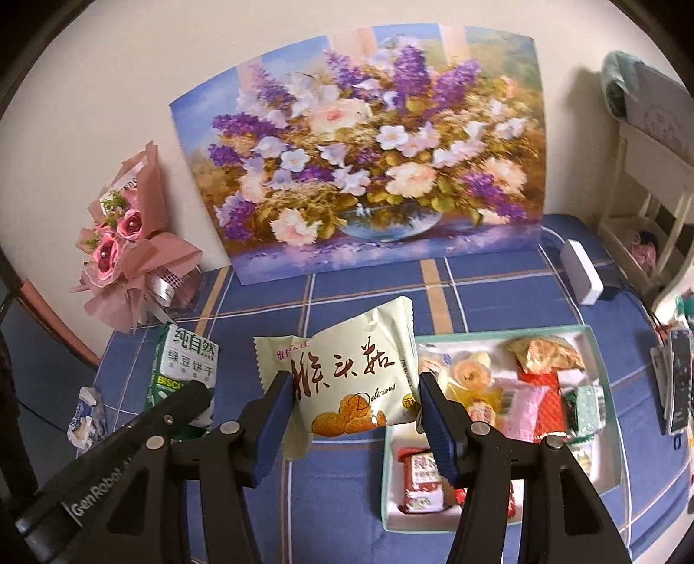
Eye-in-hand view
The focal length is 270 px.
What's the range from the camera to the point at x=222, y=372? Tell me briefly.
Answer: About 38.6 cm.
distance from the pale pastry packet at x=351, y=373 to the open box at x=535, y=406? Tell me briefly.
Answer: About 23.8 cm, straight-line.
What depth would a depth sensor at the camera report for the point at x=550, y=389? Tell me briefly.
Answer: Around 24.8 cm.
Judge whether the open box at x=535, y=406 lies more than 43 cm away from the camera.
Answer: No.
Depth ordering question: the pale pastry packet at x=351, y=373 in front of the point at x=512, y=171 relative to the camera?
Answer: Yes.
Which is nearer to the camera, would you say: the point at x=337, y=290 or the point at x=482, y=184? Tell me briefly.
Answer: The point at x=482, y=184 is nearer the lens.
